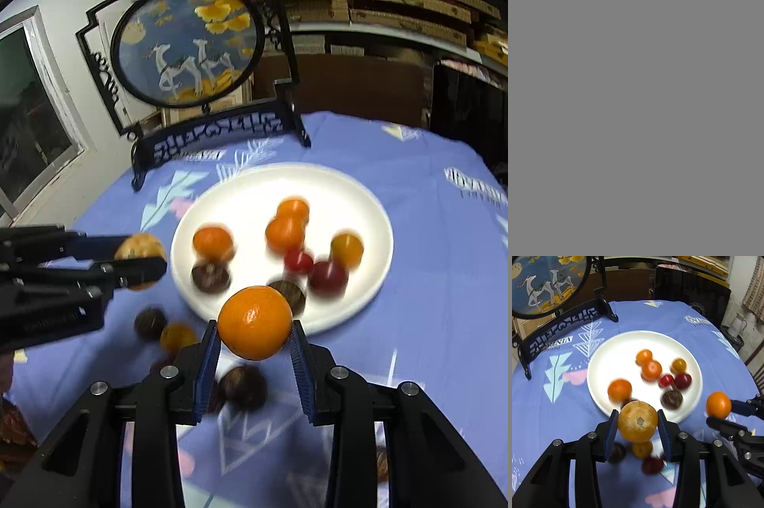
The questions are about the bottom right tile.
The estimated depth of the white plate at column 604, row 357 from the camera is 0.279 m.
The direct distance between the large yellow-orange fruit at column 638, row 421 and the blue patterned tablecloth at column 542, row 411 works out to 0.265 m.
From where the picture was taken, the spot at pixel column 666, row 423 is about 0.093 m away.
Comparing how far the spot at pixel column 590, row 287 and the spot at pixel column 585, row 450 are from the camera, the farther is the spot at pixel column 590, row 287.
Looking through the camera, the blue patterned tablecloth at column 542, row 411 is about 0.217 m away.
